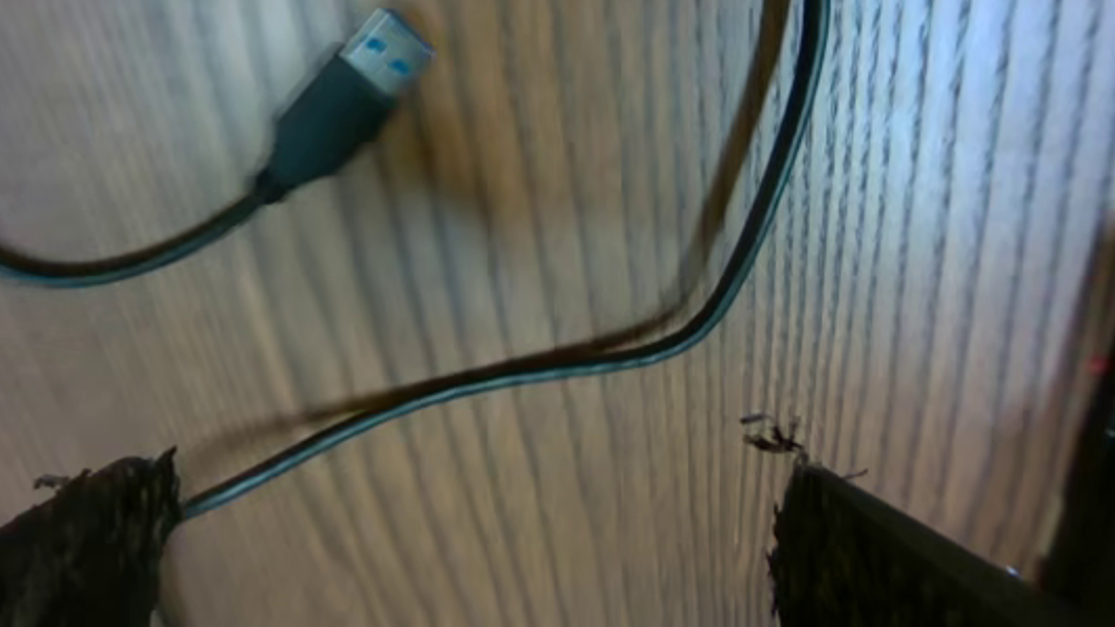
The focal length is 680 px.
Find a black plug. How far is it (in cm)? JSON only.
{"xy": [335, 115], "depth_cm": 13.3}
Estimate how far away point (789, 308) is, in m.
0.16
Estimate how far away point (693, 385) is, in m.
0.17
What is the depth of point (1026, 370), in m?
0.16
